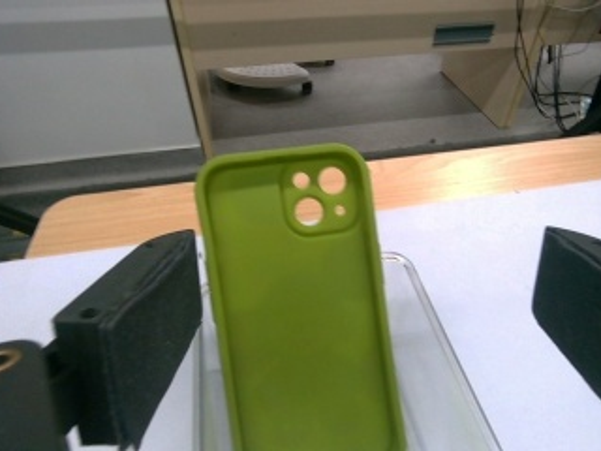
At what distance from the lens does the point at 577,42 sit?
138.8 centimetres

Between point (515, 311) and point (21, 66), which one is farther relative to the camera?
point (21, 66)

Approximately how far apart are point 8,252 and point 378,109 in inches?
54.58

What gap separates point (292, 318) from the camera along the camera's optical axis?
183mm

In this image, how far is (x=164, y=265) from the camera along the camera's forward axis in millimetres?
81

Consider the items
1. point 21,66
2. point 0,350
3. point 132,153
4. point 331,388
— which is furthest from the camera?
point 132,153

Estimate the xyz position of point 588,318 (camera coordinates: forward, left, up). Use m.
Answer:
(0.074, -0.055, -0.018)

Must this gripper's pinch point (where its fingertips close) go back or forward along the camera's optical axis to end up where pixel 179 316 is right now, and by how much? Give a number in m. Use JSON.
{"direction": "back", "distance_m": 0.025}

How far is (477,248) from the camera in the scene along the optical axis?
293 mm

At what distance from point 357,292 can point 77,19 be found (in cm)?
122.9

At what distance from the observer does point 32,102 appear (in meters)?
1.218

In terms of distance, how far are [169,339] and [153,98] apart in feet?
4.351

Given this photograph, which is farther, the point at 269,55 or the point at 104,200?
the point at 269,55

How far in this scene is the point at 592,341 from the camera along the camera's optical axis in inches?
2.88

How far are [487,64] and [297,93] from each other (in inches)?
31.66

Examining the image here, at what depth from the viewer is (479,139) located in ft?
5.033

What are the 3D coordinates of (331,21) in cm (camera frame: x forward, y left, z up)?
(123.4, -9.7, 62.5)

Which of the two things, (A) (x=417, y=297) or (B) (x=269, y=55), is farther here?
(B) (x=269, y=55)

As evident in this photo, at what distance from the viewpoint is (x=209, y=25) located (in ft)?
3.899

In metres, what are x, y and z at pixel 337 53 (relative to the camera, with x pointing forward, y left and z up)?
(1.308, -0.121, 0.558)

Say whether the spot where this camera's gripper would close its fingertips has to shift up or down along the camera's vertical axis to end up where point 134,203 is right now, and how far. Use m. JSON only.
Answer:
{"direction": "up", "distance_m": 0.026}

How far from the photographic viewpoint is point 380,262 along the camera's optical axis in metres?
0.182

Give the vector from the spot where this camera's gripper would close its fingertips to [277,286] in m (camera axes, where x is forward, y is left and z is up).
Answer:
(0.071, 0.028, -0.021)

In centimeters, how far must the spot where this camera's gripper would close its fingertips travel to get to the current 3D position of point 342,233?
7.4

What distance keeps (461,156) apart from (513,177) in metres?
0.055

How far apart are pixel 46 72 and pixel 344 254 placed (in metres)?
1.299

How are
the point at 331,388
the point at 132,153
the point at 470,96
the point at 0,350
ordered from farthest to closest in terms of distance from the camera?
the point at 470,96
the point at 132,153
the point at 331,388
the point at 0,350
